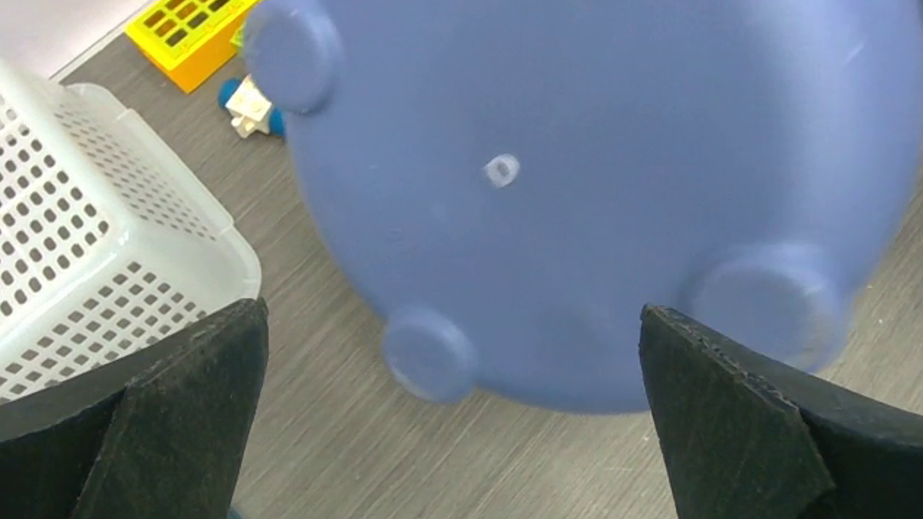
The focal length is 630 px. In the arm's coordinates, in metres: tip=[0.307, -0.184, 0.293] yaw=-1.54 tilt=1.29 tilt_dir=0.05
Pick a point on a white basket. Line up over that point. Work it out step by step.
White basket: at (47, 246)
Spot straight below the gripper: (469, 374)
Offset right in the picture ≈ -0.247 m
Offset up in the picture ≈ 0.098 m
Picture right, in the arm's axes = (cos(yaw), sin(yaw)) = (cos(-1.54), sin(-1.54)) = (0.031, -1.000)
Picture up, in the arm's axes = (-sin(yaw), cos(yaw)) = (1.000, 0.031)
Move = offset right · picture right + offset up · picture up = -0.247 · (0.031, -1.000) + 0.098 · (1.000, 0.031) = (0.090, 0.250) m
New position = tip + move = (0.307, -0.184) + (0.090, 0.250) = (0.397, 0.066) m
Distance to move = √(0.090² + 0.250²) = 0.266 m
Lined up to begin with (within 0.02 m)? 0.266 ≥ 0.02, so no
